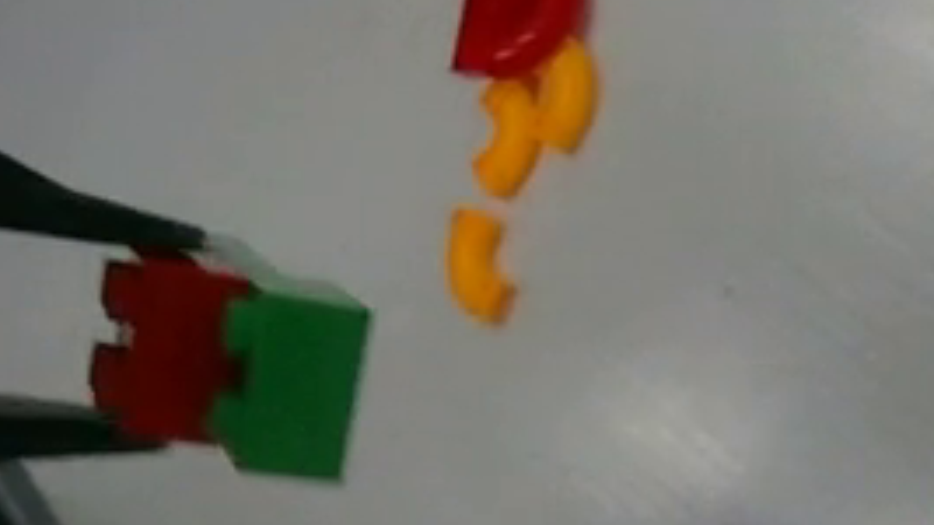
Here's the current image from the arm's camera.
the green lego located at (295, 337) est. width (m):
0.020
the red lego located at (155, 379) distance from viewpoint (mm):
243
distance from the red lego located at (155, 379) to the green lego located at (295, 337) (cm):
2.8
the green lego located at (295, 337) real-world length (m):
0.032
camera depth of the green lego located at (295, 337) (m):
0.234
